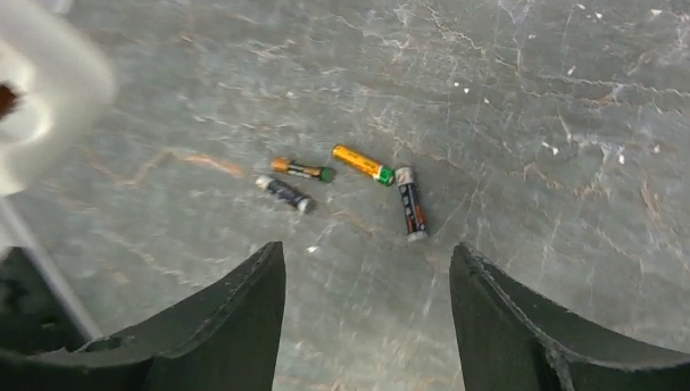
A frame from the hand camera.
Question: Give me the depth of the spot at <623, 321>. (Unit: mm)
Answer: ~220 mm

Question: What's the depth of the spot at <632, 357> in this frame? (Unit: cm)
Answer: ~6.3 cm

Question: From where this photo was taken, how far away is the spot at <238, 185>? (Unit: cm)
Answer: ~34.2 cm

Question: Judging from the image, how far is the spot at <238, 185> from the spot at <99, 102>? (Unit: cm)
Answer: ~21.1 cm

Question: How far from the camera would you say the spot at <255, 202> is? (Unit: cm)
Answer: ~33.3 cm

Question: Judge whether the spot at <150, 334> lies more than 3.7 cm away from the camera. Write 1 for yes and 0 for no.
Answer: 1

